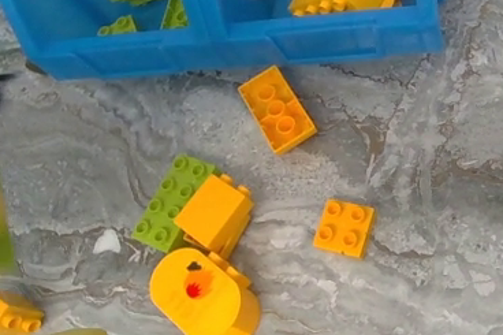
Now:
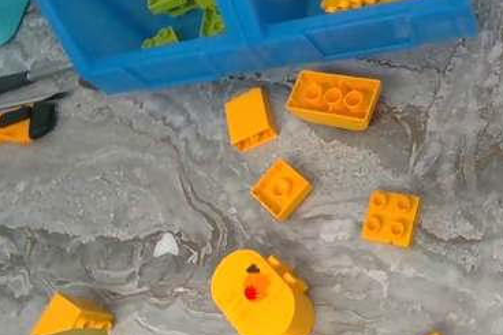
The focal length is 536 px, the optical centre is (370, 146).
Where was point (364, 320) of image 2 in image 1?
[309, 330]
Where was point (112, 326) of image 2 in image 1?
[41, 324]
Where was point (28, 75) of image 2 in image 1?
out of view
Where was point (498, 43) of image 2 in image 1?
[462, 61]
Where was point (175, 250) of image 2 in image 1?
[117, 248]
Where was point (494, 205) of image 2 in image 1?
[447, 221]
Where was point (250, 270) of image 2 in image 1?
[192, 267]
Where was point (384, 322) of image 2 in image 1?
[330, 333]
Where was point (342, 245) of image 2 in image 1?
[292, 252]
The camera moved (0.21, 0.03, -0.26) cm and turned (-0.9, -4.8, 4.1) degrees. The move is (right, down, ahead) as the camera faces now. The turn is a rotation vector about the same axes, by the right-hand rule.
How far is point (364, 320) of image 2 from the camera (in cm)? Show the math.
Same point in image 1: (309, 330)
Lens distortion: small
Corrected for the turn = (309, 330) rotated by (0.9, 4.8, -4.1) degrees = (367, 322)
Parallax in x = 367 − 364 = 3 px, too small to triangulate
Depth by eye ≈ 31.9 cm
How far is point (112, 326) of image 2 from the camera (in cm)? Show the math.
Same point in image 1: (41, 324)
Lens distortion: too large to triangulate
Depth by eye ≈ 37.4 cm
